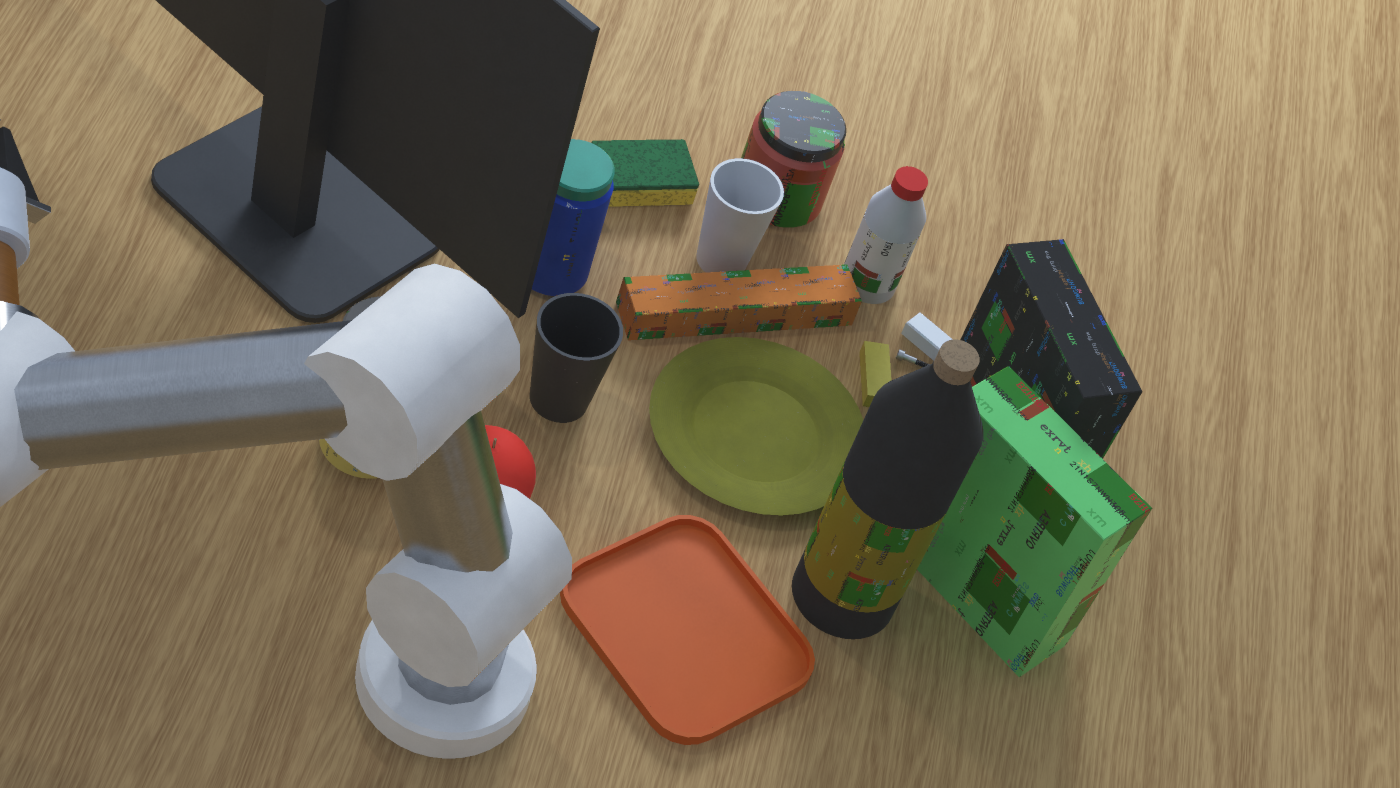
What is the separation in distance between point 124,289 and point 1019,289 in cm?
74.2

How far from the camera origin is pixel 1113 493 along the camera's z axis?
180.8cm

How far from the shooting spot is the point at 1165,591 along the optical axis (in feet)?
6.62

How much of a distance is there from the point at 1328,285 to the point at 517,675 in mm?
978

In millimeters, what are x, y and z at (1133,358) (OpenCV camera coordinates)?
(402, -33, 2185)

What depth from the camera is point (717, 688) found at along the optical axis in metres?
1.85

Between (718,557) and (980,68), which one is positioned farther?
(980,68)

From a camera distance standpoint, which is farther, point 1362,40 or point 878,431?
point 1362,40

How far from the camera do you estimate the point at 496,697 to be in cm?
175.9

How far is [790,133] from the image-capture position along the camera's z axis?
2119 mm

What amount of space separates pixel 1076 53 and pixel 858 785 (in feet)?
3.09

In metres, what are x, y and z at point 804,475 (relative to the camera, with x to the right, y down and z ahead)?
(0.089, 0.069, 1.999)

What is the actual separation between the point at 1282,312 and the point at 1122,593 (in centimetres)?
41.5

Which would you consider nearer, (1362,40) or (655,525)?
(655,525)

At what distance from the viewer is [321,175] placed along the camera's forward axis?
199.6 cm

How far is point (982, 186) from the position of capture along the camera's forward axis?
7.499 ft

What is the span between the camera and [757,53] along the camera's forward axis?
91.83 inches
